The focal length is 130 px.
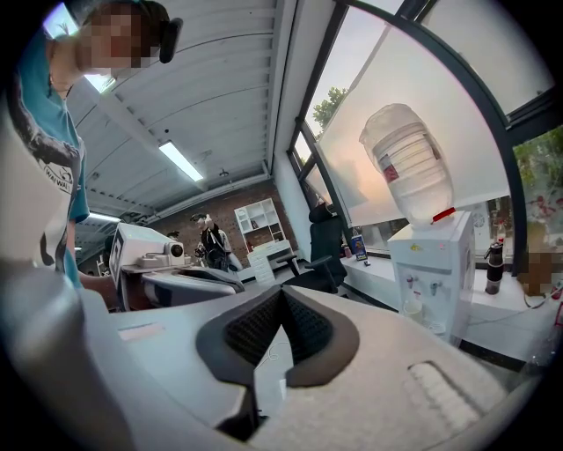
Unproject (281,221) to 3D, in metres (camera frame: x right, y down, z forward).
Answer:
(0.004, -0.034, 3.378)

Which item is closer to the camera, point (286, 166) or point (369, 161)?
point (369, 161)

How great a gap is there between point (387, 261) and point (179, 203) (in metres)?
4.267

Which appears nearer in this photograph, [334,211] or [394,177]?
[394,177]

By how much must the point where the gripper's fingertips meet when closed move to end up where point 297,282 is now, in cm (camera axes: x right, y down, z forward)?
(16.7, 51.2, 109.0)

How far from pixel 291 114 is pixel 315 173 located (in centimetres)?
98.6

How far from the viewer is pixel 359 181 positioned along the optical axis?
1.247m

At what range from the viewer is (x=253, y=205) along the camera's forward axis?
327.2 cm

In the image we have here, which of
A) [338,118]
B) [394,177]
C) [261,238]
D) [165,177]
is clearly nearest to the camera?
[394,177]

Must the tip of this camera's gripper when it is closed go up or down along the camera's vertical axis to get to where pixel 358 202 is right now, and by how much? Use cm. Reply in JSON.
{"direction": "up", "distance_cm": 28.7}

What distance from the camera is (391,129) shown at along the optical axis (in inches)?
12.71

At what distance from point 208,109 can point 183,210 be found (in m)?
2.747

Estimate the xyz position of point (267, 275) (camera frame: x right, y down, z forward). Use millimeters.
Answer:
(-285, 1147, 2789)

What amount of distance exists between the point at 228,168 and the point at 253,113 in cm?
152.0

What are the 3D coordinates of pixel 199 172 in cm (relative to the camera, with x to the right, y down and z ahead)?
(-147.6, -91.5, 210.3)

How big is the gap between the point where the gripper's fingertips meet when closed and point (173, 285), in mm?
85

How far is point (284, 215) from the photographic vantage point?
11.133 feet

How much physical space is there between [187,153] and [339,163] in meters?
2.412

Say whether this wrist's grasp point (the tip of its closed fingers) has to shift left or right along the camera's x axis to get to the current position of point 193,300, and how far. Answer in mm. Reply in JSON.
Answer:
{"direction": "left", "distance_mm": 65}

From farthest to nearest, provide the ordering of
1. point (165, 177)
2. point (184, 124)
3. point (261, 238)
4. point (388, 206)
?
point (261, 238) > point (165, 177) > point (184, 124) > point (388, 206)

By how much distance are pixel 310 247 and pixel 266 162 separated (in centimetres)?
230.3

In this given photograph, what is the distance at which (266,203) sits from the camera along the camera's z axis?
3.314 metres

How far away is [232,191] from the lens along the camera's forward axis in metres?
3.352

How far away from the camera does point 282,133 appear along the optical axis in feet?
6.703

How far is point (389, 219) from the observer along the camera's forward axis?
103.4 centimetres

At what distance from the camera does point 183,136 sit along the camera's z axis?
1508mm

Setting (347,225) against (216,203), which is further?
(216,203)
